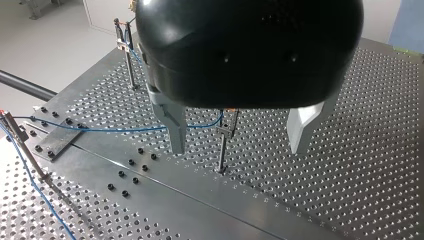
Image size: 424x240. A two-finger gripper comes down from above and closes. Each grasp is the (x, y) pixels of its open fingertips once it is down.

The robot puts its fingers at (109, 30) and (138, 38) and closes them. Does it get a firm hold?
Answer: Yes

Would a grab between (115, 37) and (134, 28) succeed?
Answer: Yes

